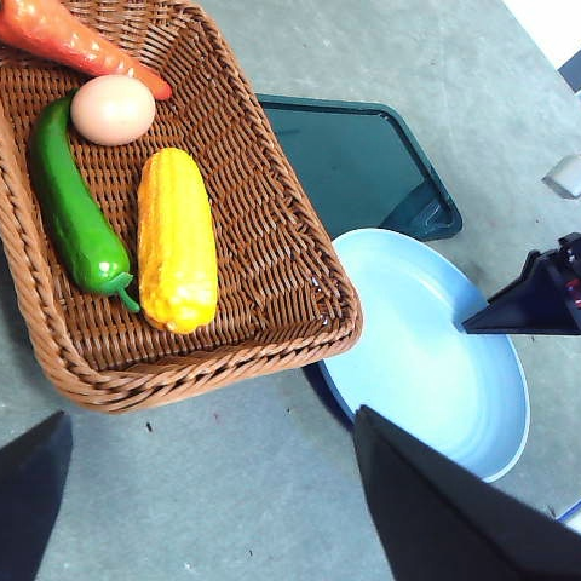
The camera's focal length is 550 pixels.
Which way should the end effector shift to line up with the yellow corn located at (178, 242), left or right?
Left

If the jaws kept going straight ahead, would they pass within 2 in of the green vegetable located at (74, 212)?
Nope

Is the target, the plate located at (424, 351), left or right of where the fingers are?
Right

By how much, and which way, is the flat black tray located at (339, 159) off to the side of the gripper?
Right 11.5 cm

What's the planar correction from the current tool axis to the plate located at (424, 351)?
Right 16.4 cm, then down 12.6 cm

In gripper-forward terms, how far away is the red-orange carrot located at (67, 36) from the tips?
27.4 cm

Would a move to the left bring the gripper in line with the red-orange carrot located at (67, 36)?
Yep

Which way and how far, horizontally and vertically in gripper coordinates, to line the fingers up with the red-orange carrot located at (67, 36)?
Left 9.3 cm, then up 9.9 cm

